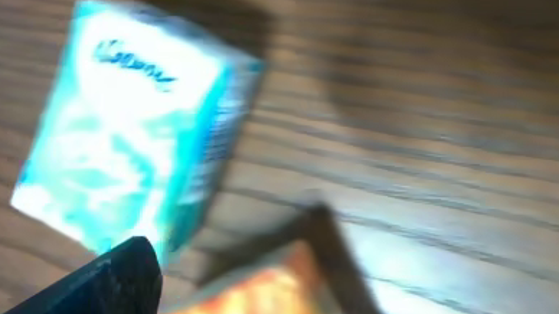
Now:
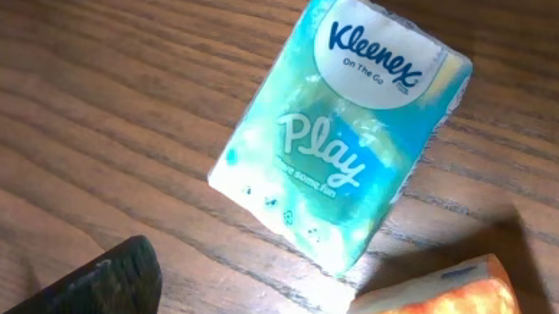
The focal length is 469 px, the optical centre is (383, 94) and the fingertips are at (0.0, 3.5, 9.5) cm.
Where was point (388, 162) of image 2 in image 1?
[165, 166]
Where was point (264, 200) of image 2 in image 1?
[63, 216]
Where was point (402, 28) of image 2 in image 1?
[160, 35]
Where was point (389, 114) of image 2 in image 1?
[157, 121]
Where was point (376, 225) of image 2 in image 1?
[179, 224]
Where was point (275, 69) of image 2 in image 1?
[52, 90]
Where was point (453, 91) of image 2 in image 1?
[218, 91]
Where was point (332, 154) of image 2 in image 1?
[112, 166]
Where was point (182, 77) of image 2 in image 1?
[12, 101]
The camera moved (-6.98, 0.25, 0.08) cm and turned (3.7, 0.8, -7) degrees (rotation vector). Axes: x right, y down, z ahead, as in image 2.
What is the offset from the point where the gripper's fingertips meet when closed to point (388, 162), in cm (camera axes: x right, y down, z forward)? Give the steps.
Match in image 1: (165, 166)
Lens distortion: small
Without the rotation = (165, 166) rotated by (-3.7, -0.8, 7) degrees = (146, 170)
Parallax in x = 146 - 388 = -242 px
Pixels from centre = 146 - 383 = -237 px
Depth = (focal length * move right - pixels from centre * move ahead) / parallax = (469 * (-6.98) - (-237) * 0.08) / (-242) = (-3273.62 - (-18.96)) / (-242) = -3254.66 / (-242) = 13.4 cm
Right of the camera = (x - centre x) * depth / focal length = (388 - 383) * 13.4 / 469 = 0.1 cm
Down from the camera = (y - centre y) * depth / focal length = (162 - 94) * 13.4 / 469 = 1.9 cm
Offset = (right, down, depth) - fingertips = (0.1, 1.9, 13.4) - (0.0, 3.5, 9.5) = (0.1, -1.6, 3.9) cm
Would closing now pinch that exact spot? no
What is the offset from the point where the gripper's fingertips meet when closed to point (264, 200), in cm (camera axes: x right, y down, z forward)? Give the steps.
Match in image 1: (63, 216)
Lens distortion: small
Without the rotation = (63, 216) rotated by (-3.7, -0.8, 7) degrees = (33, 208)
Parallax in x = 33 - 264 = -231 px
Pixels from centre = 33 - 383 = -350 px
Depth = (focal length * move right - pixels from centre * move ahead) / parallax = (469 * (-6.98) - (-350) * 0.08) / (-231) = (-3273.62 - (-28)) / (-231) = -3245.62 / (-231) = 14.1 cm
Right of the camera = (x - centre x) * depth / focal length = (264 - 383) * 14.1 / 469 = -3.6 cm
Down from the camera = (y - centre y) * depth / focal length = (200 - 94) * 14.1 / 469 = 3.2 cm
Offset = (right, down, depth) - fingertips = (-3.6, 3.2, 14.1) - (0.0, 3.5, 9.5) = (-3.6, -0.3, 4.6) cm
Would closing now pinch that exact spot? no
